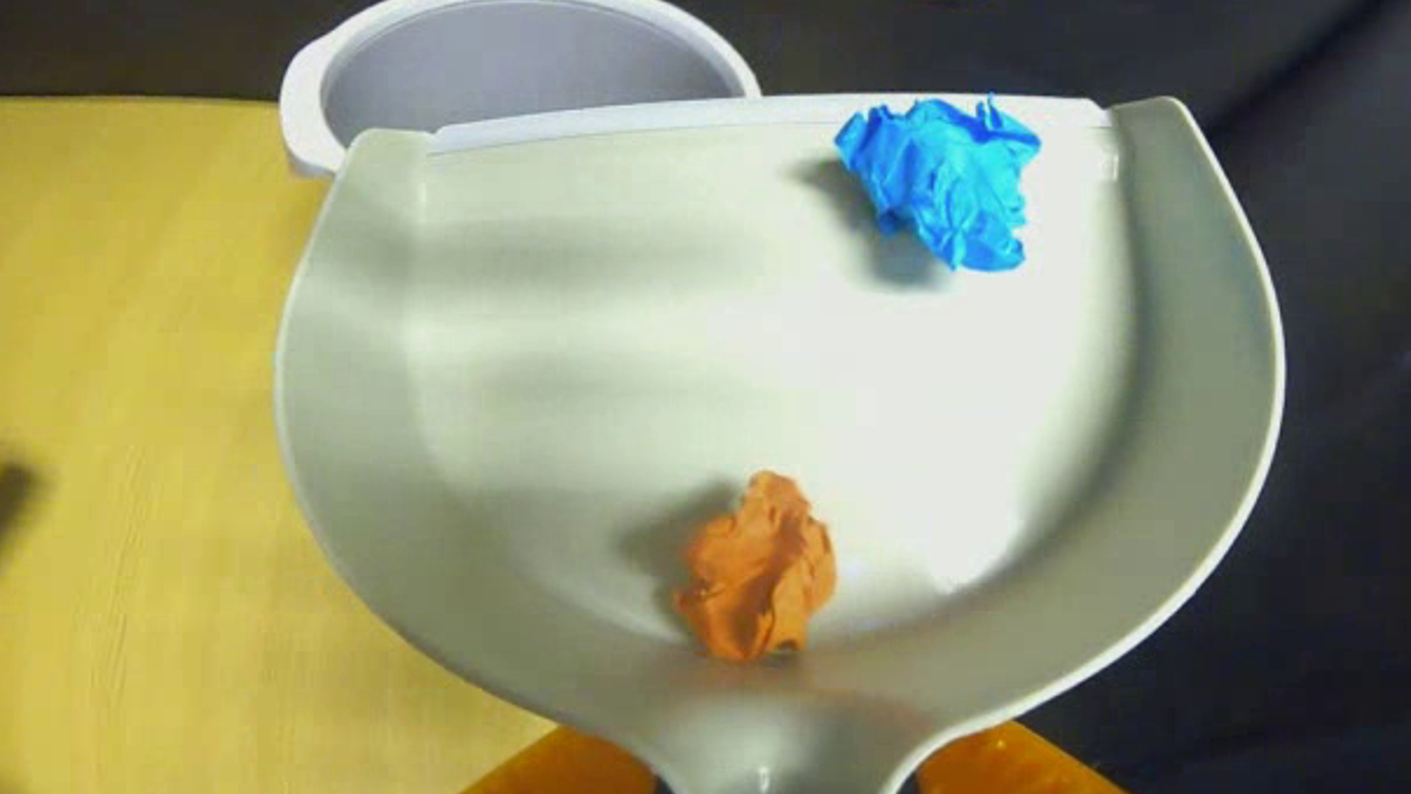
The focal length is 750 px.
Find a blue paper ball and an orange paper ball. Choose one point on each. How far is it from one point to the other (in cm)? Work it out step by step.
Blue paper ball: pixel (946, 176), depth ≈ 15.5 cm
Orange paper ball: pixel (759, 570), depth ≈ 14.1 cm
Difference across the image ≈ 10.0 cm
Depth difference = 15.5 − 14.1 = 1.4 cm
Total distance = √(difference across the image² + depth difference²) = √(10.0² + 1.4²) = 10.1 cm
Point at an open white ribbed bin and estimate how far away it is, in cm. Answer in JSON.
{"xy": [455, 64], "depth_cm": 38.7}
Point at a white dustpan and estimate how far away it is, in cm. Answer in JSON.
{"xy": [593, 382], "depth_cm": 16.5}
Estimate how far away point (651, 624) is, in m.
0.146
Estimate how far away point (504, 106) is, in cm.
43.1
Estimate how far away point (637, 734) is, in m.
0.101
